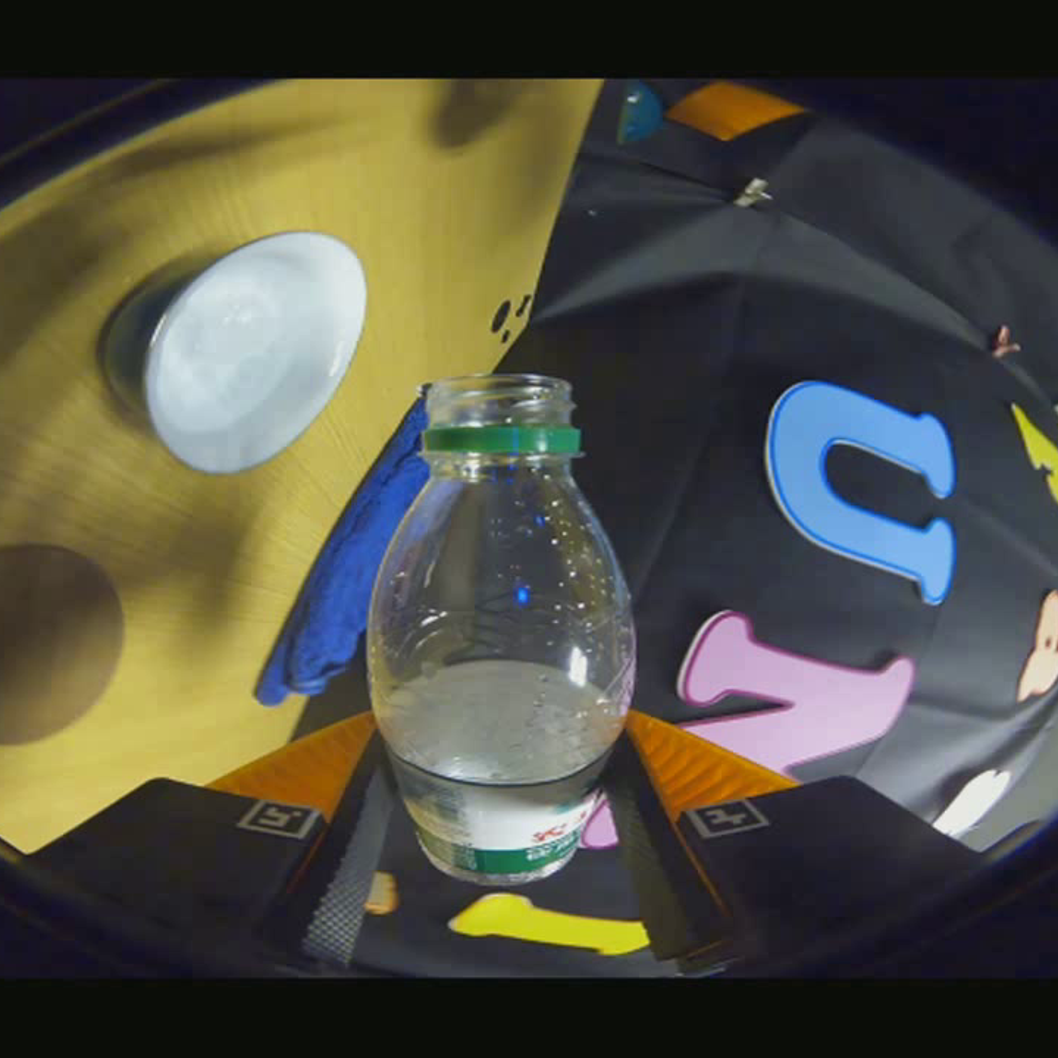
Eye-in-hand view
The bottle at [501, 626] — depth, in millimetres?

Around 96 mm.

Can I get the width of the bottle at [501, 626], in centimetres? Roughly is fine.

Around 6 cm.

